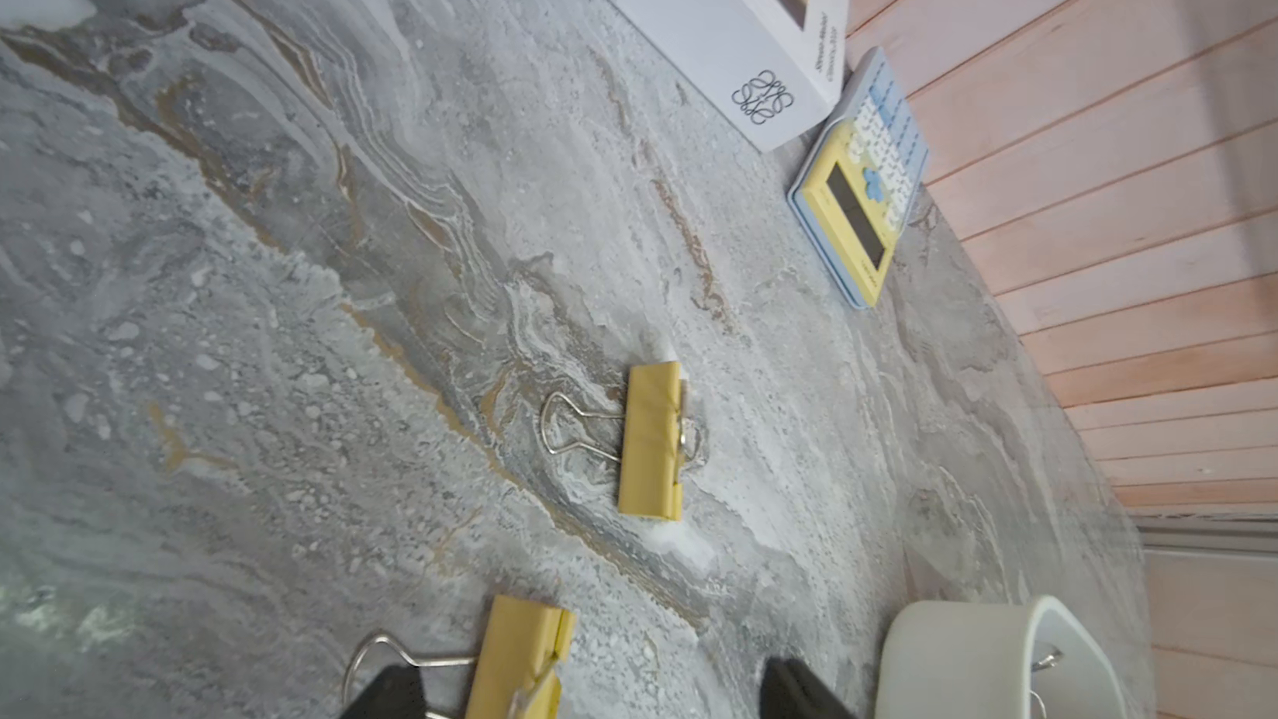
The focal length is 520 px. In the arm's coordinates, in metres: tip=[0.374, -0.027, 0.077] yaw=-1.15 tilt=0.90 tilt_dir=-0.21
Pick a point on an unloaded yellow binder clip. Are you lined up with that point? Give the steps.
Unloaded yellow binder clip: at (512, 714)
Where the gripper would land if lowered straight down: (457, 620)
Gap right in the picture ≈ 0.008 m
Gap up in the picture ≈ -0.019 m
Picture right, in the arm's axes = (cos(yaw), sin(yaw)) = (cos(-1.15), sin(-1.15)) = (0.408, -0.913)
Picture up, in the arm's axes = (-sin(yaw), cos(yaw)) = (0.913, 0.408)
Move = gap right × picture right + gap up × picture up = 0.008 × (0.408, -0.913) + (-0.019) × (0.913, 0.408) = (-0.014, -0.015) m
Target = tip + move = (0.374, -0.027) + (-0.014, -0.015) = (0.360, -0.042) m
Length of the move = √((-0.014)² + (-0.015)²) = 0.021 m
Lined up (within 0.02 m)? 0.021 ≥ 0.02, so no
